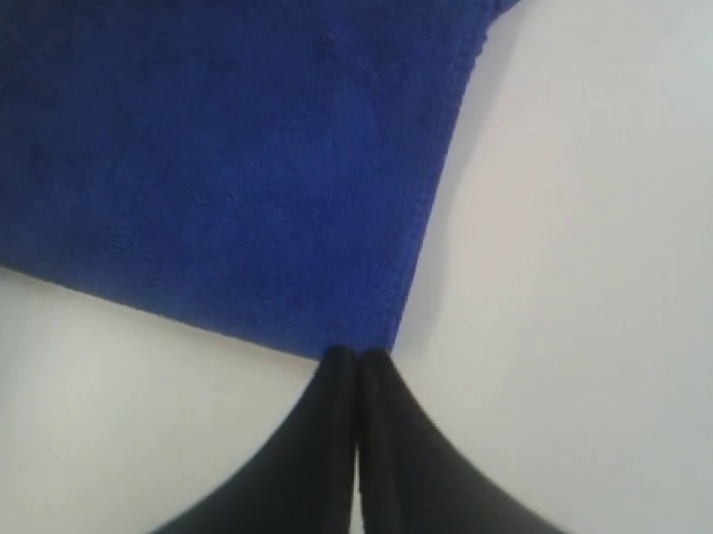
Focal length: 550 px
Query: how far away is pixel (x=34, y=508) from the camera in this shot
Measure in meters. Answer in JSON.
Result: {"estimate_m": 0.225}
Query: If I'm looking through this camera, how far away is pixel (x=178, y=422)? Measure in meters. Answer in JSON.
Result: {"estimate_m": 0.218}
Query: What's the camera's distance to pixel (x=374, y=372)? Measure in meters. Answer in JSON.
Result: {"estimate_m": 0.103}
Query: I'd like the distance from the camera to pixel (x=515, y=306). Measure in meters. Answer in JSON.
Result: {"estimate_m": 0.202}
